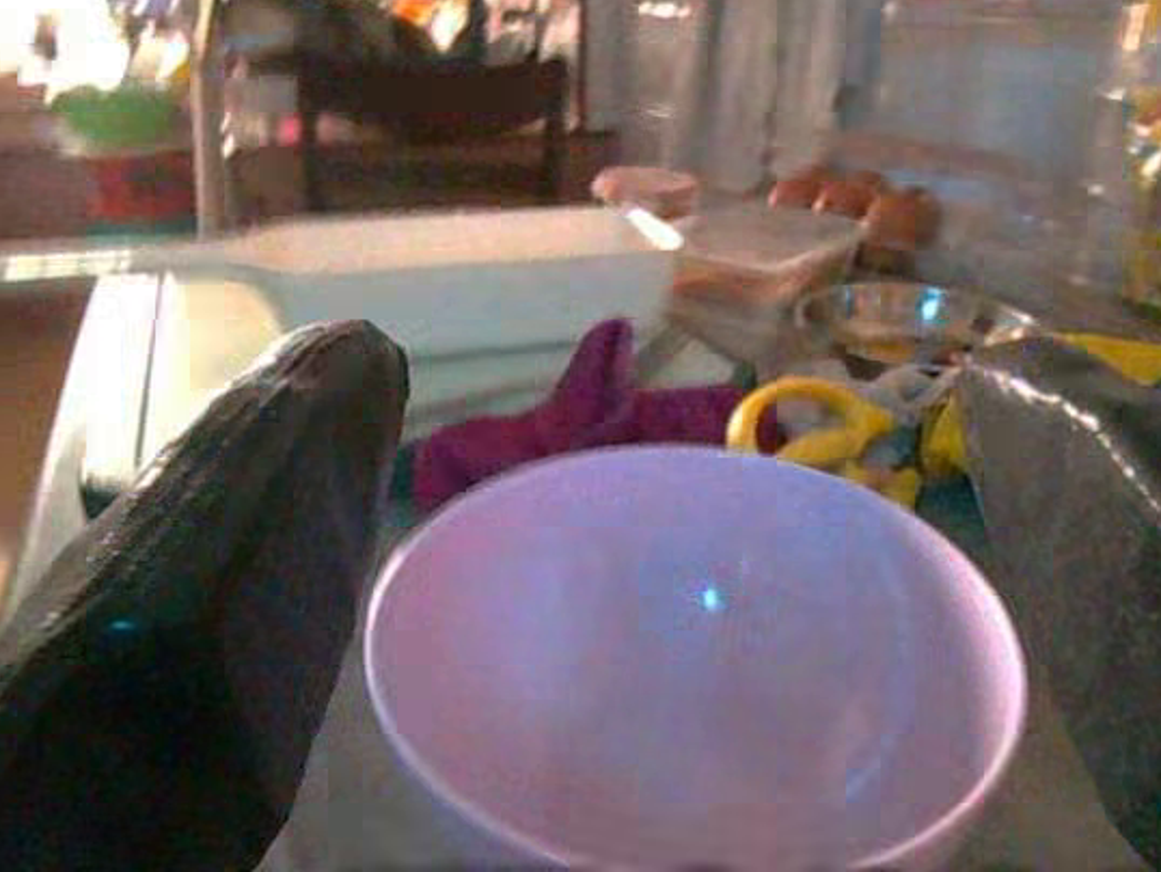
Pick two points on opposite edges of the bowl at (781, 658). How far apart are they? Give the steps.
Physical span ~ 13.0 cm
Opposite edges: (365, 653), (1021, 662)
Apparent span = sqrt((1021 - 365)**2 + (662 - 653)**2) = 656 px
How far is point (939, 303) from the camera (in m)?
0.505
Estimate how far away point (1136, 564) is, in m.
0.067
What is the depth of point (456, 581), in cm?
20.7
